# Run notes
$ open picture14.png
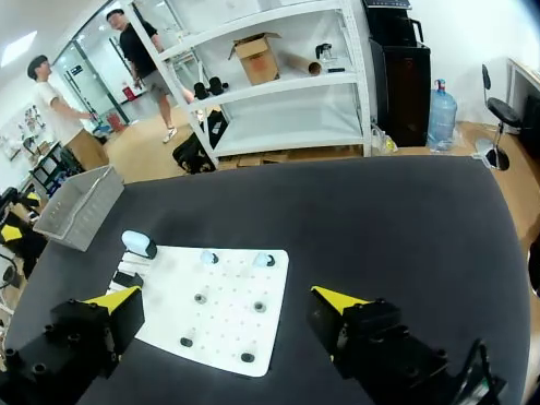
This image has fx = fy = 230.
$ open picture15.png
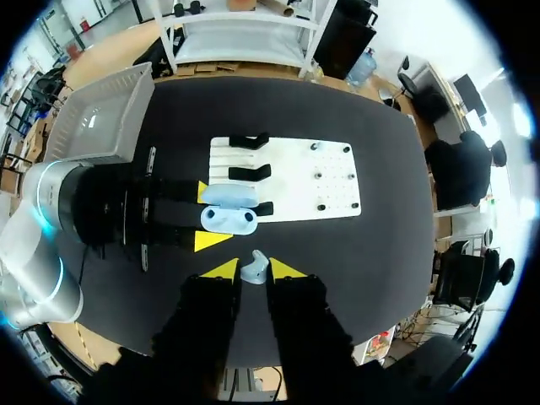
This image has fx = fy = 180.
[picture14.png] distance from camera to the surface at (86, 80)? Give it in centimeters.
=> 280.0 centimeters
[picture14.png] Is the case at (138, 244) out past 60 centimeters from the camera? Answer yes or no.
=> no
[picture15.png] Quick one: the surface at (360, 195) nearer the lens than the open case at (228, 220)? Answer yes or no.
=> no
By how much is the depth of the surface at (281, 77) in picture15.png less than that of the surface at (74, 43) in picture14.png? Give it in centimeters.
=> 101.9 centimeters
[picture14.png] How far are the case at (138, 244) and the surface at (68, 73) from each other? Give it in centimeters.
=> 457.5 centimeters
